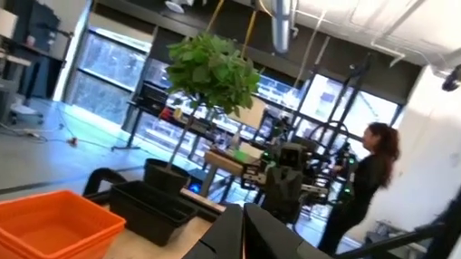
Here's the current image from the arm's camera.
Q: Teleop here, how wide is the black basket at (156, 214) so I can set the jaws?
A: 15.3 centimeters
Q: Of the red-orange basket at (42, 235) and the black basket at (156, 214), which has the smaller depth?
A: the red-orange basket
